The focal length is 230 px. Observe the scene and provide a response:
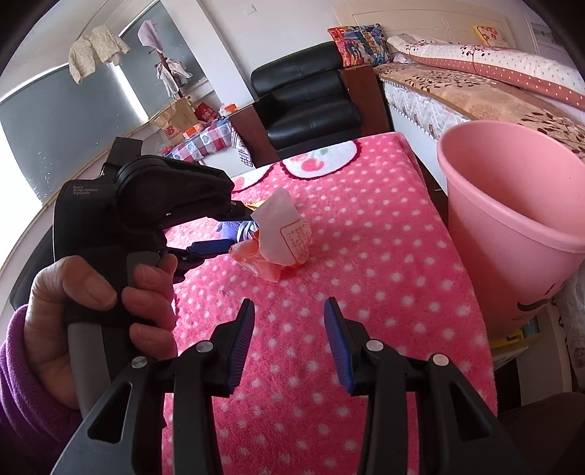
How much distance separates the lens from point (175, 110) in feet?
4.778

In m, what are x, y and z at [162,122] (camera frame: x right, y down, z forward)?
(-1.081, -1.062, 1.455)

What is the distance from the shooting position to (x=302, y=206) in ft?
0.831

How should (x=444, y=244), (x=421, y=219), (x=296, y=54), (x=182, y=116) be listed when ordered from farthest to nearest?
1. (x=182, y=116)
2. (x=296, y=54)
3. (x=421, y=219)
4. (x=444, y=244)

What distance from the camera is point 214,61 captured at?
133.4 centimetres

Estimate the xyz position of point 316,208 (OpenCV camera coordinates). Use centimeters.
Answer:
(2.8, -4.3, 24.1)

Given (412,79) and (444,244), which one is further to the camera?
(412,79)

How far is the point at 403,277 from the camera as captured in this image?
0.141 meters

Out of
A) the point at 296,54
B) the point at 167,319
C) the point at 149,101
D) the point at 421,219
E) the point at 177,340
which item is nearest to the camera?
the point at 167,319

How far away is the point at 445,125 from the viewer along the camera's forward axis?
1.539 feet

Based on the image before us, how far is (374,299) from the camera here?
143mm

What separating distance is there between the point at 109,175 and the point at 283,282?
0.516 ft

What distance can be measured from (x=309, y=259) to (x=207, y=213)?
94 millimetres

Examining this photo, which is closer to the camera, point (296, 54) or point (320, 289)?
point (320, 289)

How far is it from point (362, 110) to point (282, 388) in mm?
1335

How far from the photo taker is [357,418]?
93 mm

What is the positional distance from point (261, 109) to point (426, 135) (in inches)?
38.96

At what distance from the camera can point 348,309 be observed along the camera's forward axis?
0.148 metres

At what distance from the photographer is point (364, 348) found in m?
0.075

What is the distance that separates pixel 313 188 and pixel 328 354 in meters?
0.199

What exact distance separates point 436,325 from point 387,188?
148mm

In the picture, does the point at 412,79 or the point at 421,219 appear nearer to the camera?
the point at 421,219

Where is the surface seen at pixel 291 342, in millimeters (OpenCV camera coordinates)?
(0, 65, 147)
